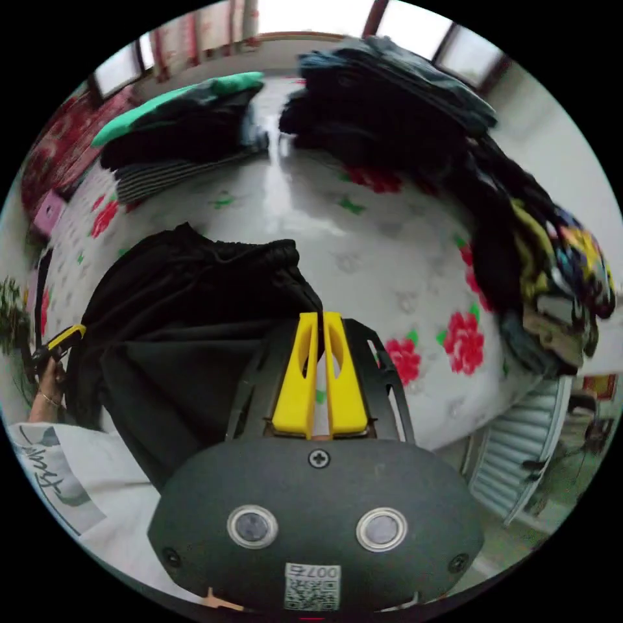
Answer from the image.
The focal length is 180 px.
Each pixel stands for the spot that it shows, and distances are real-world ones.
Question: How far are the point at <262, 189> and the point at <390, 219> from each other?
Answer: 33 cm

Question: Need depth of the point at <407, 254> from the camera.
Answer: 38 cm

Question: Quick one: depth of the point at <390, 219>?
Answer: 40 cm

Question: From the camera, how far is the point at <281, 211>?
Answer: 38 cm

